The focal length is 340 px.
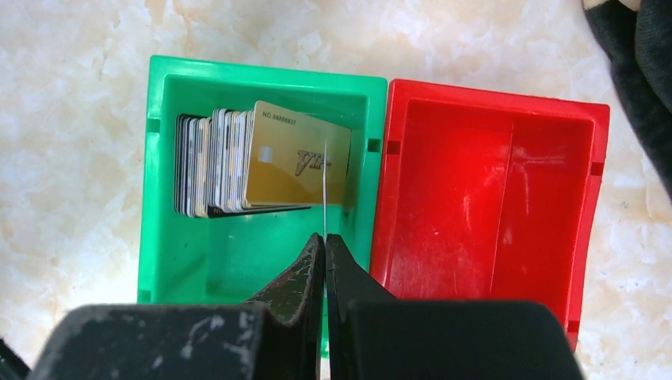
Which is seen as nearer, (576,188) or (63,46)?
(576,188)

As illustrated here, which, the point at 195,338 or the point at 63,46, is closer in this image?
the point at 195,338

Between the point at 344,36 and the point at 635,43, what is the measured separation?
0.19m

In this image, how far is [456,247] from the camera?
0.854 feet

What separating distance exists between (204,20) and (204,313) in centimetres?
25.8

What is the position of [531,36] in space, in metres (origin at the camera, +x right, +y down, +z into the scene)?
(0.145, -0.116, 0.251)

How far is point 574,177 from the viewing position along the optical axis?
190 mm

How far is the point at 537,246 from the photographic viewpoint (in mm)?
215

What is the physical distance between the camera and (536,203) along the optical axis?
0.725 ft

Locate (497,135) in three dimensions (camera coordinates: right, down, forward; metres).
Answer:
(0.120, -0.042, 0.254)

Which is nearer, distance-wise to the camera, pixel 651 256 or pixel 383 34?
pixel 383 34

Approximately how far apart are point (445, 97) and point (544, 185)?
0.10 metres

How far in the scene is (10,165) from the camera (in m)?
0.24

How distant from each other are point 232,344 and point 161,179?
0.16 metres

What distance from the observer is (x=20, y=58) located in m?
0.24

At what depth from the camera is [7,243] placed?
0.812ft

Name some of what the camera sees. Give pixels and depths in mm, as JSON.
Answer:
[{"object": "thin card", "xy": [325, 190], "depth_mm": 232}, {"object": "green bin", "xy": [158, 158], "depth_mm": 170}, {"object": "empty red bin", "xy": [491, 182], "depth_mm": 257}, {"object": "gold card", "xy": [297, 162], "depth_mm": 205}]

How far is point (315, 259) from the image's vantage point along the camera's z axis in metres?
0.11
